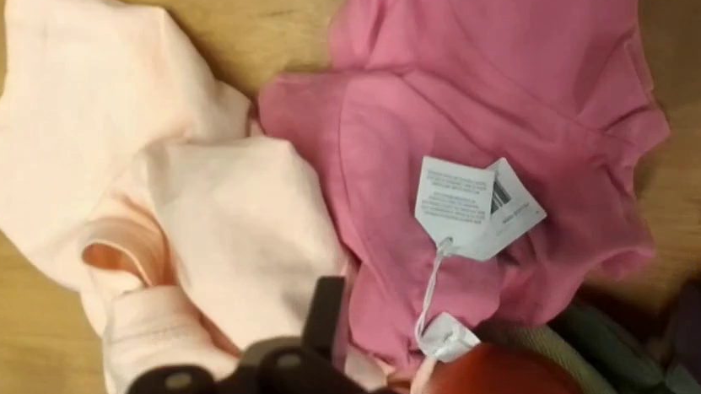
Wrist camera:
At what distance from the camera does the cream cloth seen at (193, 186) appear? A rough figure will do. around 0.23 m
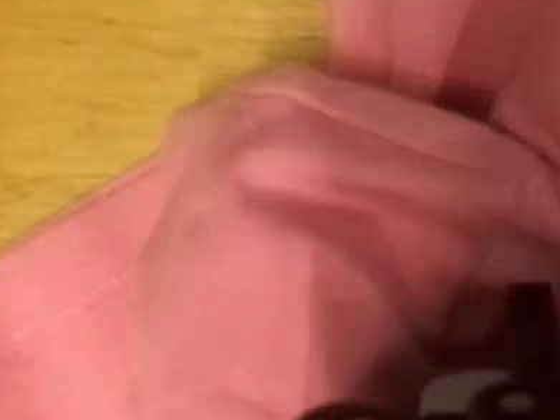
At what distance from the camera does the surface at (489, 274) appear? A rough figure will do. around 0.16 m
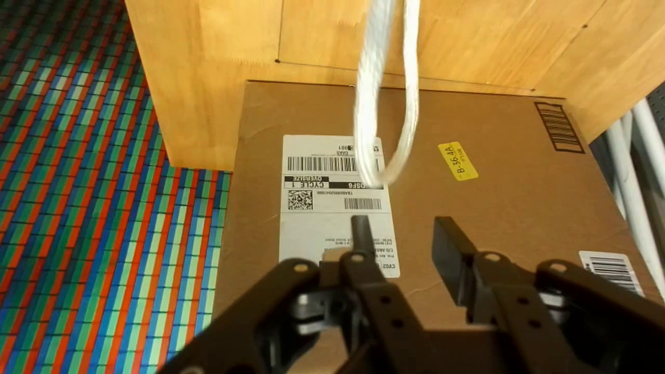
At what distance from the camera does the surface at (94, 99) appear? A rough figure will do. around 0.92 m
